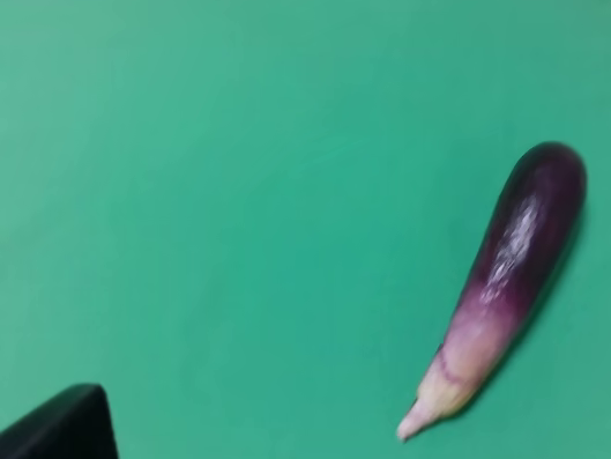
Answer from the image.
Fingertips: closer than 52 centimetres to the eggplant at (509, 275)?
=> Yes
